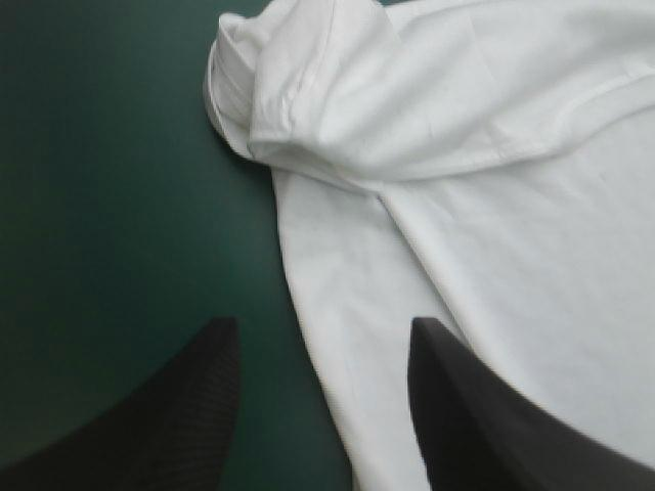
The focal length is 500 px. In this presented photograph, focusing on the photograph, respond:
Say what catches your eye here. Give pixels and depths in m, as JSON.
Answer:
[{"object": "T-shirt", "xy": [492, 205], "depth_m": 0.303}, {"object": "teal-green cover", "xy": [102, 205], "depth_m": 0.275}]

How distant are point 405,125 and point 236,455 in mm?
201

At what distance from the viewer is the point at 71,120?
28.1 centimetres

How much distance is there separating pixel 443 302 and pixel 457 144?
0.307ft

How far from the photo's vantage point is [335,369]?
0.269m

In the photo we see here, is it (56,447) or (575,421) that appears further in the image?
(575,421)

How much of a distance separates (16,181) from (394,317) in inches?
8.53

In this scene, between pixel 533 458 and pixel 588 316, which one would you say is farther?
pixel 588 316

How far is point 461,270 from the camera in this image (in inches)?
11.36

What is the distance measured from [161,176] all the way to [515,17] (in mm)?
239

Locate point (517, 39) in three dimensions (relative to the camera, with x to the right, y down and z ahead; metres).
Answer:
(0.121, -0.113, 0.319)

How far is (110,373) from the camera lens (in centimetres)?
26.3

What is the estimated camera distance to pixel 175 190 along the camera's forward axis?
281 millimetres

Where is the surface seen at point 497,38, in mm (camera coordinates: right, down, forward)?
(109, -114, 318)

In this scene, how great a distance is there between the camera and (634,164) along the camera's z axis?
318 millimetres

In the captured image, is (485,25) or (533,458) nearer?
(533,458)

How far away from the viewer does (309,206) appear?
29.0 centimetres

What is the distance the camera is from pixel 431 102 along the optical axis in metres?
0.298
